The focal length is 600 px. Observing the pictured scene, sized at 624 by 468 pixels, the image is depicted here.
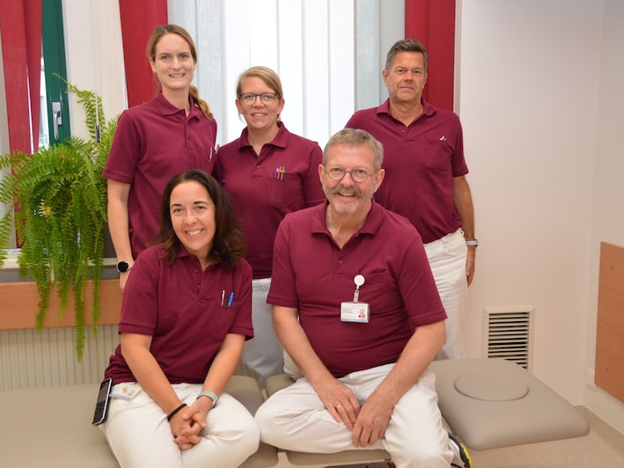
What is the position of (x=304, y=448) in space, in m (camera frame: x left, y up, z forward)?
(0.02, -0.66, 1.86)

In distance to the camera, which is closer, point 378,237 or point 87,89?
point 378,237

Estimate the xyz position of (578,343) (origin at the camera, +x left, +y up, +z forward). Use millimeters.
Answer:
(-1442, -593, 3286)

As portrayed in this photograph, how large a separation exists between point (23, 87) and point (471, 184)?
87.7 inches

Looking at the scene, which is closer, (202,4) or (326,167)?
(326,167)

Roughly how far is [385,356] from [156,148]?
1.15 metres

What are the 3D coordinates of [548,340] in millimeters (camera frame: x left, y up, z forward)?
(-1277, -577, 3276)

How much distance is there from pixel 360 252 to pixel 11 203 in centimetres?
161

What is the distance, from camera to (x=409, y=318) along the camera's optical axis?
6.75ft

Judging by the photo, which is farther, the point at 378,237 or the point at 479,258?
the point at 479,258

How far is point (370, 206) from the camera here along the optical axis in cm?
210

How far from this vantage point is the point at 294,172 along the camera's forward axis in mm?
2443

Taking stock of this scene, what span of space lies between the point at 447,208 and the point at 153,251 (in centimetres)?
137

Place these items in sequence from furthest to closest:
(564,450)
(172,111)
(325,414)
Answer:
(564,450) > (172,111) > (325,414)

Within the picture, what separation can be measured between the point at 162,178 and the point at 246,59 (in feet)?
3.28

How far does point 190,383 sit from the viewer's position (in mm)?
2025

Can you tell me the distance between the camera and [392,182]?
2.66 m

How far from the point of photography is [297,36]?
3.03 meters

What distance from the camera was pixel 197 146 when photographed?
237cm

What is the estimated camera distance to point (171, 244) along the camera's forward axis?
201 centimetres

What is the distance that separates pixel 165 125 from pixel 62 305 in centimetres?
99

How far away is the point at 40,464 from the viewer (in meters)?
1.72

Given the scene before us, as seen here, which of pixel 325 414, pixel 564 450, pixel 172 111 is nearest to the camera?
pixel 325 414
